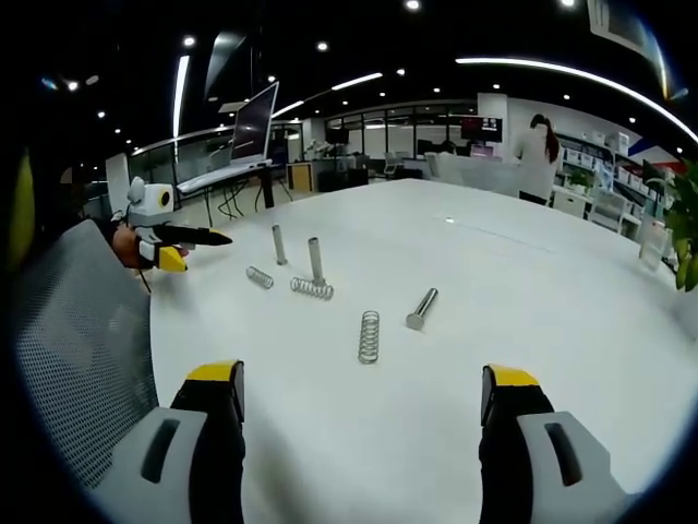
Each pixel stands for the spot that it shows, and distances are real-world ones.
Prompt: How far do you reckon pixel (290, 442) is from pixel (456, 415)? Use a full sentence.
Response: The estimated distance from pixel (456, 415) to pixel (290, 442) is 0.111 m.

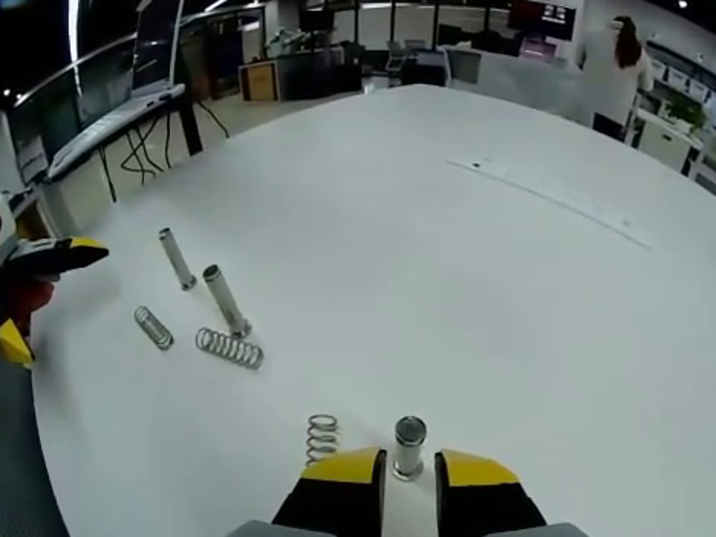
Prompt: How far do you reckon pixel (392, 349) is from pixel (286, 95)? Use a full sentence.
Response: The estimated distance from pixel (286, 95) to pixel (392, 349) is 5.139 m.

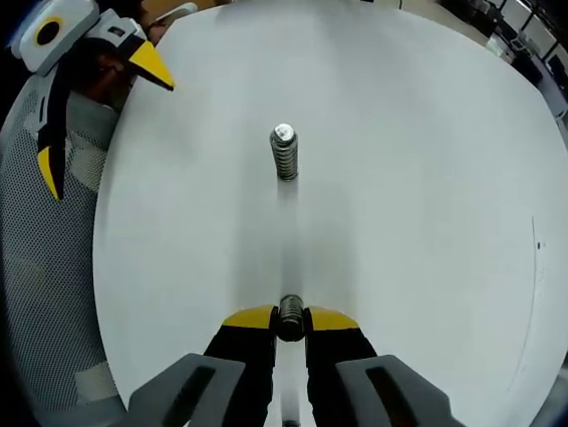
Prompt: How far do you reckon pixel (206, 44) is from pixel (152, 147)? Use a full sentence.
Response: The estimated distance from pixel (152, 147) to pixel (206, 44) is 0.175 m.

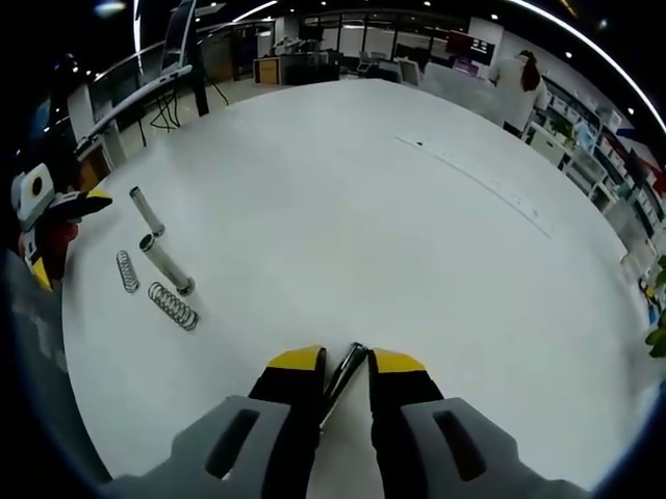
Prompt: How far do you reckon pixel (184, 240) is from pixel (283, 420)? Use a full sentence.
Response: The estimated distance from pixel (283, 420) to pixel (184, 240) is 0.184 m.

